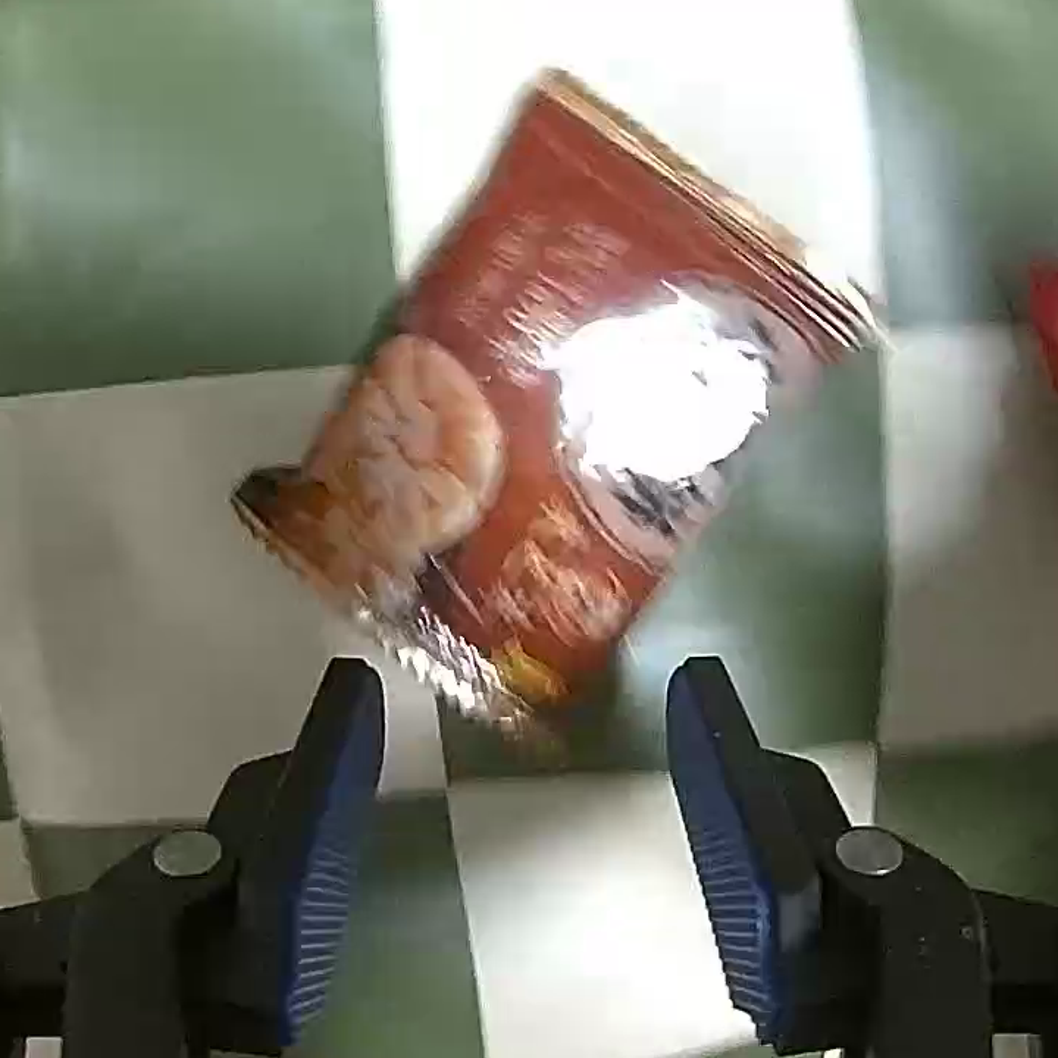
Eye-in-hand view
Query: Give your best guess for how wide the shrimp packet at <557, 398> is. Measure in centimetres.
Result: A grasp on the shrimp packet at <557, 398> requires a jaw opening of about 5.8 cm.
Query: how big is the shrimp packet at <557, 398> lengthwise
Measure in centimetres.
Result: The maximum extent of the shrimp packet at <557, 398> is roughly 8.7 cm.
Query: i need the depth for the shrimp packet at <557, 398>
Measure in centimetres.
Result: The shrimp packet at <557, 398> appears at a camera distance of 13.4 cm.
